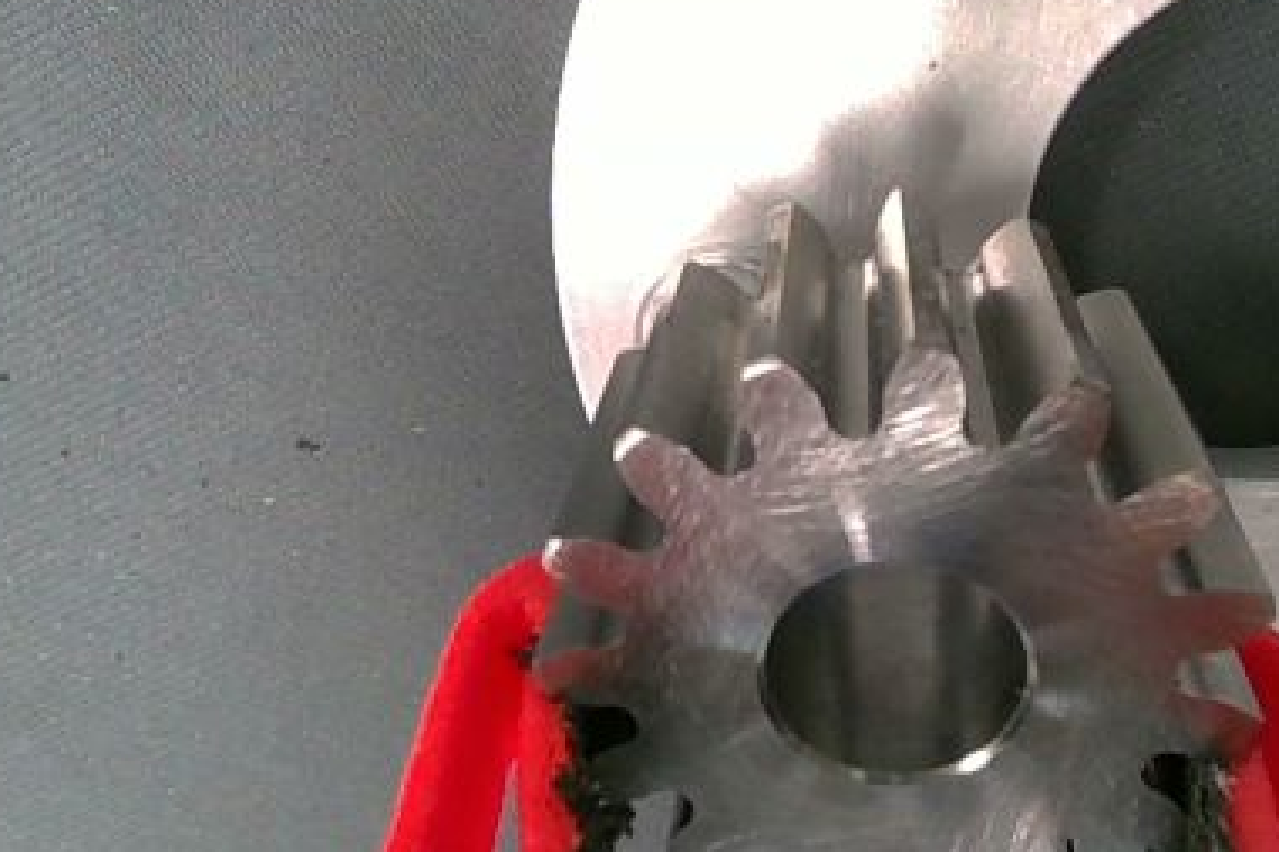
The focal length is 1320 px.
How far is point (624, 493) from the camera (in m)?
0.076
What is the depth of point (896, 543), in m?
0.073
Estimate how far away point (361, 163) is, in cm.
12.3
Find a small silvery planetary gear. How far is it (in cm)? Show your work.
Pixel: (883, 624)
Opposite edges: (637, 730), (1178, 409)
Size in the image = √((1178 - 637)² + (730 - 409)²) = 629 px
True size ≈ 3.7 cm
Depth = focal length × true size / size in the image = 1320 × 3.7 / 629 = 7.8 cm
